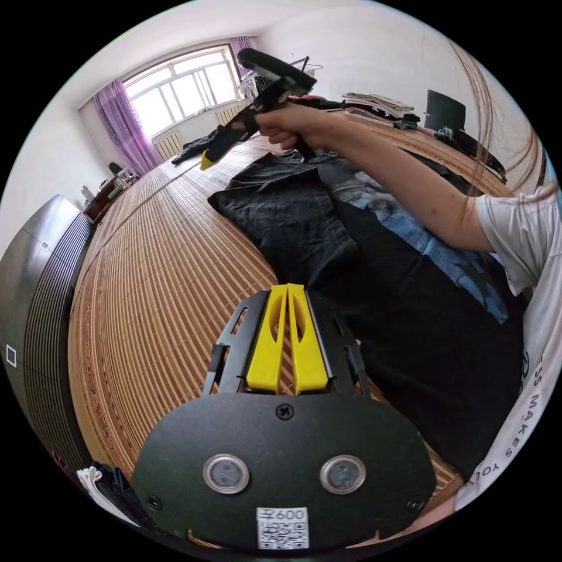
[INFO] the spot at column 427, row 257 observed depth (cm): 19.4
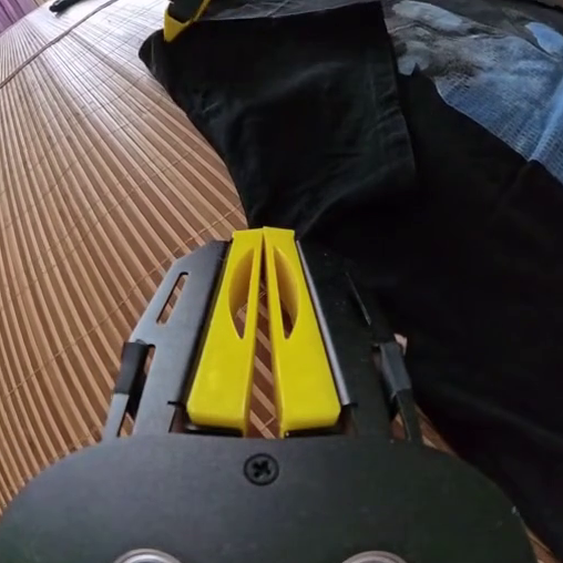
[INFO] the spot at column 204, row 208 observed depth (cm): 22.5
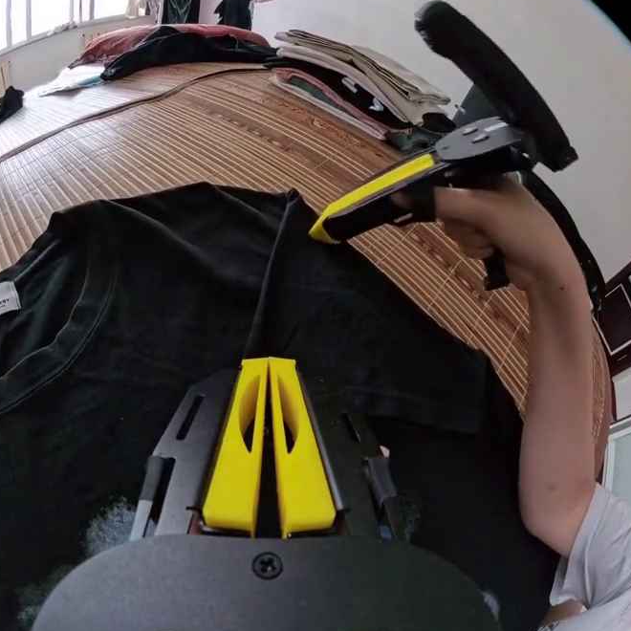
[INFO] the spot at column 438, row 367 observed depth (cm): 26.8
